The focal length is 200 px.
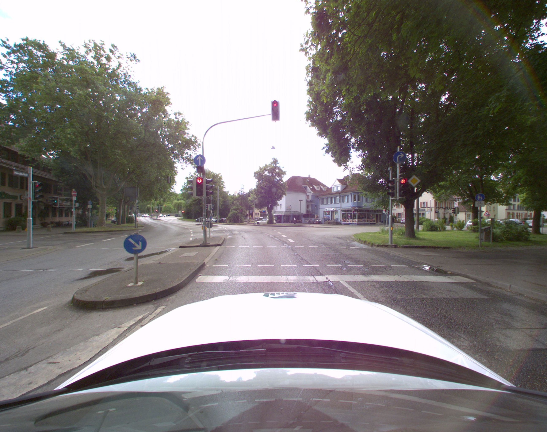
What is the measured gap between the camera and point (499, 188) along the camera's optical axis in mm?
25889

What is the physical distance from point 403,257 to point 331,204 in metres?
43.6

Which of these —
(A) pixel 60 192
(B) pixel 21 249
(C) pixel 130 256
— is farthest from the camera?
(A) pixel 60 192

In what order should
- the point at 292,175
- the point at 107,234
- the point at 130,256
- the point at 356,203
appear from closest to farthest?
the point at 130,256 < the point at 107,234 < the point at 356,203 < the point at 292,175

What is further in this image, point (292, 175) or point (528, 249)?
point (292, 175)

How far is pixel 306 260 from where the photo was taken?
712 centimetres

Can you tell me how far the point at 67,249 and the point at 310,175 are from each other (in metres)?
62.2

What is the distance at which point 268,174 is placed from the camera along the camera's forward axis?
120 ft

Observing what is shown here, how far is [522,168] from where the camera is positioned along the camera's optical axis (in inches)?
544

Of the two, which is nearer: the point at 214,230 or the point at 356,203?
the point at 214,230

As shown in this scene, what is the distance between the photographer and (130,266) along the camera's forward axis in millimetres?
6500

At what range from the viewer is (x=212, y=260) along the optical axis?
6934 millimetres

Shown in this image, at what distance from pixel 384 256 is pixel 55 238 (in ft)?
74.0

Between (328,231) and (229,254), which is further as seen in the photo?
(328,231)

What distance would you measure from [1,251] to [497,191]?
4121 cm

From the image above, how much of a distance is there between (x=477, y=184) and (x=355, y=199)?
88.8 feet

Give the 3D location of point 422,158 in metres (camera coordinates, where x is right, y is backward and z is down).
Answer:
(7.63, -10.79, -2.90)

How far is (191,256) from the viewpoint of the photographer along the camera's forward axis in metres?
7.64

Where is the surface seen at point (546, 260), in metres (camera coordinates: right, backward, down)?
(9.89, -7.53, 1.66)

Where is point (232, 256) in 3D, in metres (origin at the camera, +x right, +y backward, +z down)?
(-1.67, -7.68, 1.55)

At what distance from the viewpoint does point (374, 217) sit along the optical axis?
1783 inches

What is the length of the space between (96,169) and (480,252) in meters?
39.1

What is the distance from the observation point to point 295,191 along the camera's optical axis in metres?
57.3
